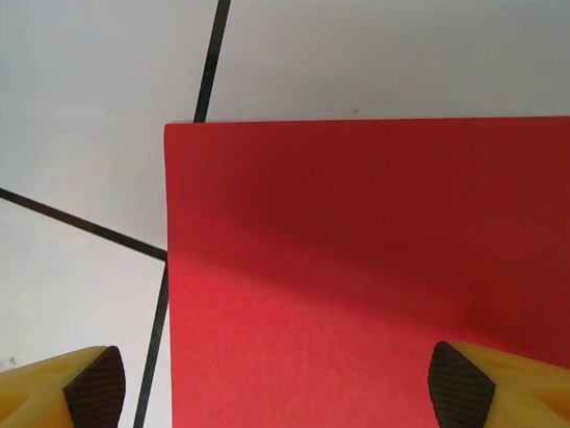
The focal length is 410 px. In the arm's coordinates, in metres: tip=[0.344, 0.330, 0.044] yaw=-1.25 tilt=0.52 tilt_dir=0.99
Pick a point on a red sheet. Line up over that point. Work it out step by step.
Red sheet: at (337, 246)
Spot straight below the gripper: (308, 324)
Error right in the picture ≈ 0.009 m
Error up in the picture ≈ 0.024 m
Picture right, in the arm's axes = (cos(yaw), sin(yaw)) = (cos(-1.25), sin(-1.25)) = (0.315, -0.949)
Picture up, in the arm's axes = (-sin(yaw), cos(yaw)) = (0.949, 0.315)
Move = error right × picture right + error up × picture up = 0.009 × (0.315, -0.949) + 0.024 × (0.949, 0.315) = (0.026, -0.001) m
Target = tip + move = (0.344, 0.330) + (0.026, -0.001) = (0.370, 0.329) m
Distance to move = √(0.026² + (-0.001)²) = 0.026 m
Lined up already (within 0.02 m)? 0.026 ≥ 0.02, so no
